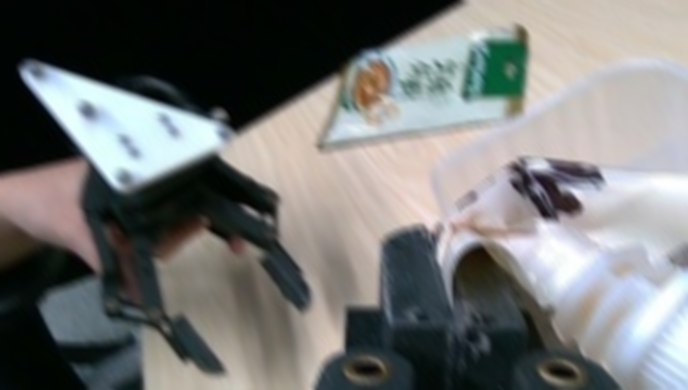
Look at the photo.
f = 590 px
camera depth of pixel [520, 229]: 102 mm
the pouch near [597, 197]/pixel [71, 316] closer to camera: the pouch near [597, 197]
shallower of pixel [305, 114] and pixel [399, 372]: pixel [399, 372]
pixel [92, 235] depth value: 314 mm
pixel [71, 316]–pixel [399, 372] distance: 1669 mm
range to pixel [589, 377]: 66 mm
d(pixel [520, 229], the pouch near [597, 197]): 15 mm
